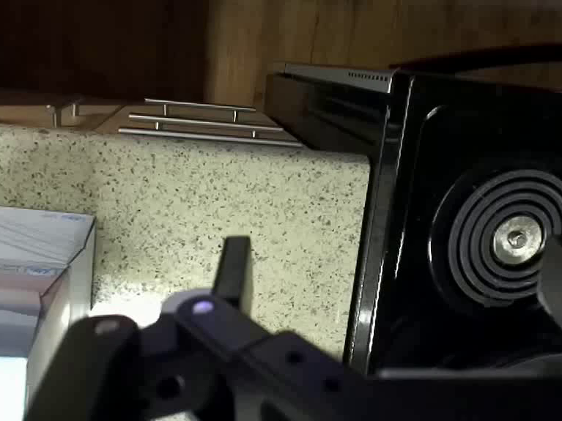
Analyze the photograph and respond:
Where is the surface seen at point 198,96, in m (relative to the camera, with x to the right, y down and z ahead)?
(-0.201, -0.279, 1.313)

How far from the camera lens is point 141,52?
4.143ft

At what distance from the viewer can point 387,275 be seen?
20.72 inches

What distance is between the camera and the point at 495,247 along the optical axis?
534 millimetres

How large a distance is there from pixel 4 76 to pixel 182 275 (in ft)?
3.054

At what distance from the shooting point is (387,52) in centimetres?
136.5

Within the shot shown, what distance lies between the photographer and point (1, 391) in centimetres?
27.8

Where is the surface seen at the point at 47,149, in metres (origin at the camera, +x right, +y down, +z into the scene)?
(-0.212, -0.055, 0.496)

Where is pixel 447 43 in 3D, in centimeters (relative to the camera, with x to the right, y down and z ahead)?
(43.5, -43.8, 138.7)

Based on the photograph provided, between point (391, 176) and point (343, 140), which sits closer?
point (391, 176)

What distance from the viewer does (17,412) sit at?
0.282 metres

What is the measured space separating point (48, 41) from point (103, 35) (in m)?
0.119

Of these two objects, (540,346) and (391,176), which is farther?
(540,346)

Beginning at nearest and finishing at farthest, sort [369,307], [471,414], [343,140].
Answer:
1. [471,414]
2. [369,307]
3. [343,140]

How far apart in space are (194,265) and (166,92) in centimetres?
84.4

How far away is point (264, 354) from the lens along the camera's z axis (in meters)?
0.094

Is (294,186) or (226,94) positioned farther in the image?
(226,94)

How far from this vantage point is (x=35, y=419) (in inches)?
3.38

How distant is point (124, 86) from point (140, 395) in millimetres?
1258

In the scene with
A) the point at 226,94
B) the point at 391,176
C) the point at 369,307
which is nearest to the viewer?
the point at 391,176

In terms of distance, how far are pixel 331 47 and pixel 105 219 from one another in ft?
3.153

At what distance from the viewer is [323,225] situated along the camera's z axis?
1.833 feet

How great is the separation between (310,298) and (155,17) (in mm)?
917
